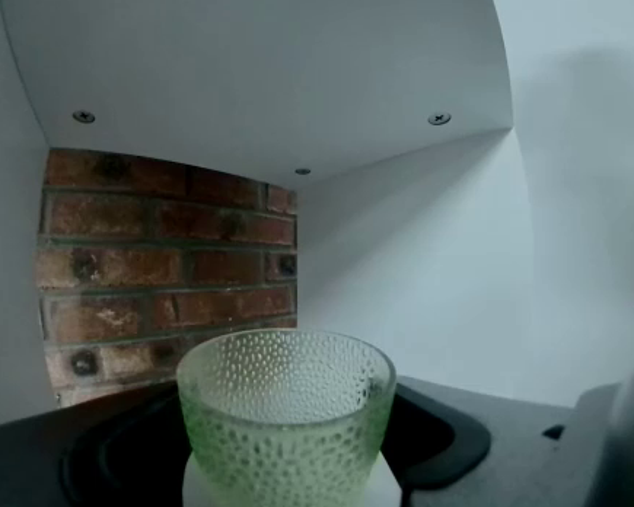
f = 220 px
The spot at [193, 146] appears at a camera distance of 15 centimetres.
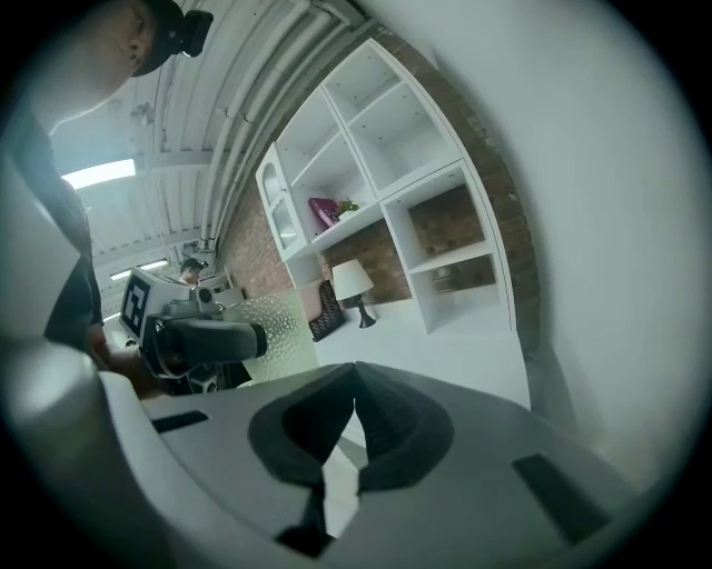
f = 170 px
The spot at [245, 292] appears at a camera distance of 263 centimetres.
